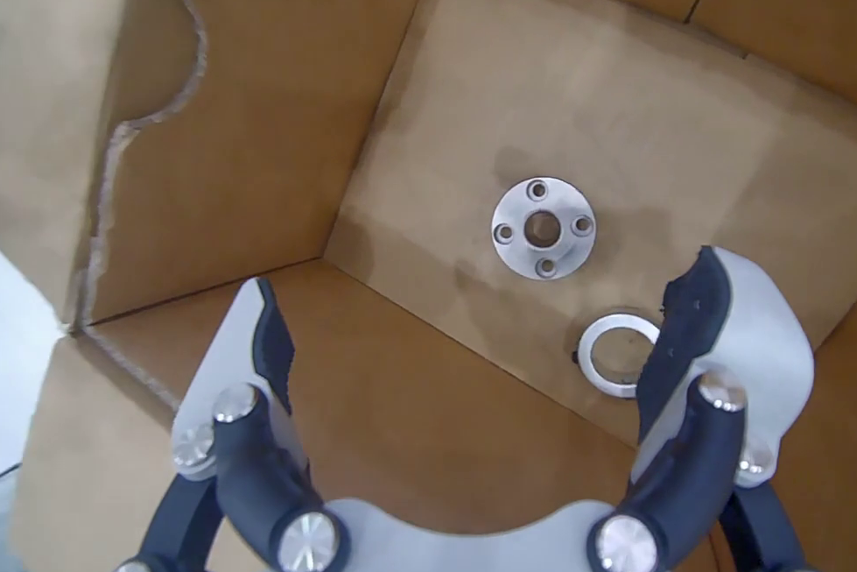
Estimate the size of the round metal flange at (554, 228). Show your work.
True size: about 5.7 cm
Edges: (491, 228), (595, 228)
Size in pixels = 595 - 491 = 104 px
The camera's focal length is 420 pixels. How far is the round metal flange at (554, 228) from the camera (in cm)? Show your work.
Distance from the camera = focal length * true size / size in pixels = 420 * 5.7 / 104 = 23.0 cm
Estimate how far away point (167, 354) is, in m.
0.166
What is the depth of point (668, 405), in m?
0.077
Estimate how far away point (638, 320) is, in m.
0.228
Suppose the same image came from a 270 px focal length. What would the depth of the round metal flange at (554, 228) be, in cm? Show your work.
Distance from the camera = focal length * true size / size in pixels = 270 * 5.7 / 104 = 14.8 cm
